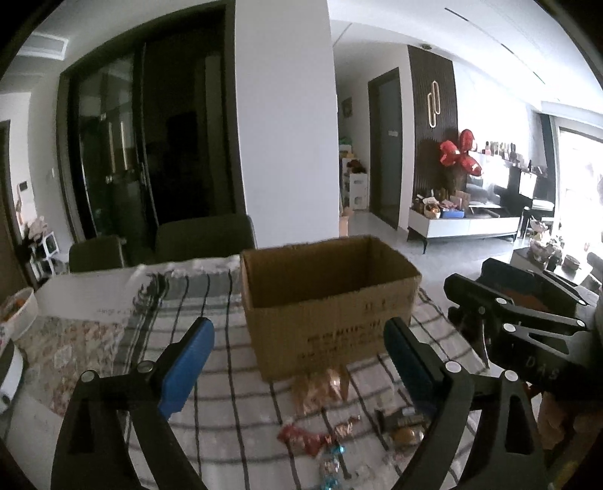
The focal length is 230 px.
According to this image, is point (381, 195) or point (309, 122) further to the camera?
point (381, 195)

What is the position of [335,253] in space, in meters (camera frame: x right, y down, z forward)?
(0.061, -0.005, 0.389)

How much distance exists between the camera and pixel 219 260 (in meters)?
0.66

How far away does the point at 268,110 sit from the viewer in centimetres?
113.0

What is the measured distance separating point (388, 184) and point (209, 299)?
9.757ft

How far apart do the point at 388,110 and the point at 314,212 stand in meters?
2.18

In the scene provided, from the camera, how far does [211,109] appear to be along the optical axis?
1.20 m

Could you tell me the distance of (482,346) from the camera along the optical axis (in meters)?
0.34

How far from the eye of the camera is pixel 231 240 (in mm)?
726

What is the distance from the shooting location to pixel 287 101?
111.9 centimetres

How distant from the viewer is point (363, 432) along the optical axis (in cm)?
22.3

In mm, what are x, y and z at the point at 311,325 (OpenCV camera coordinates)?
(15, 80, 260)

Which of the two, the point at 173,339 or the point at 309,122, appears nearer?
the point at 173,339

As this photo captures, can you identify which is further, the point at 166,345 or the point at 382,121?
the point at 382,121

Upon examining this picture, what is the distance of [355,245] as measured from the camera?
0.39 meters

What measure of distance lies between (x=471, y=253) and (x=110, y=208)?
351.4 centimetres

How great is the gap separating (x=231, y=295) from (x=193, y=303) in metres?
0.09
